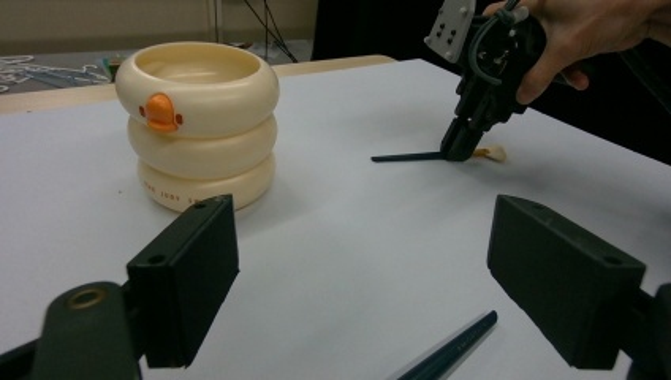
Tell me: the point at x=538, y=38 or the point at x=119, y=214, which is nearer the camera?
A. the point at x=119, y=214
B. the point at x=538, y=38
A.

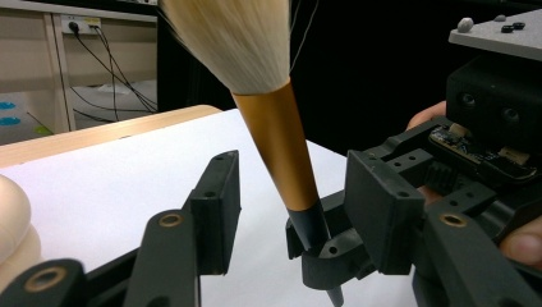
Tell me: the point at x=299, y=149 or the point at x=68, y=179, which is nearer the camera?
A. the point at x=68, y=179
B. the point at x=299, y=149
B.

